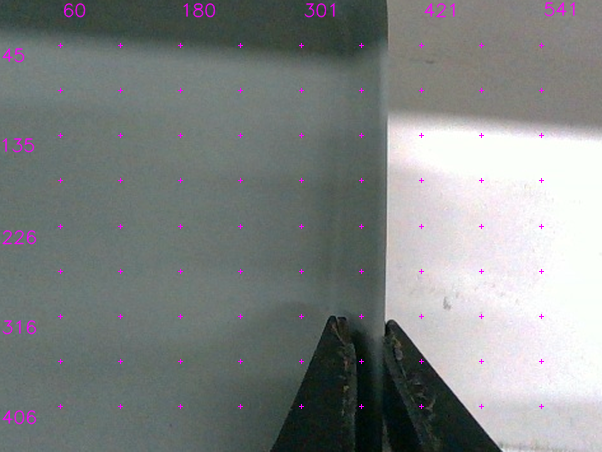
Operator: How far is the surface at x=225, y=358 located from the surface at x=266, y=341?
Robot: 0.9 centimeters
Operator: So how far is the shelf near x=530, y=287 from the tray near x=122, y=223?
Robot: 12.7 centimeters
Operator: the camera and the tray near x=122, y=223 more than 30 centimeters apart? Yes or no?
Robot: No
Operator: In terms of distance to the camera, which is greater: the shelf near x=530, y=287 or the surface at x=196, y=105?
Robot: The shelf near x=530, y=287
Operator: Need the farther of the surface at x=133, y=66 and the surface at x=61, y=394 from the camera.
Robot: The surface at x=133, y=66
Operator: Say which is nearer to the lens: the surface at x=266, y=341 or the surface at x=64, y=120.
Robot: The surface at x=266, y=341
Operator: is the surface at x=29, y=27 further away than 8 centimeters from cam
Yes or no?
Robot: Yes
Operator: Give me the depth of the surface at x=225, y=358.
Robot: 10.5 centimeters
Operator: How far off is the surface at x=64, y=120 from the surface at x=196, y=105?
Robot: 3.3 centimeters
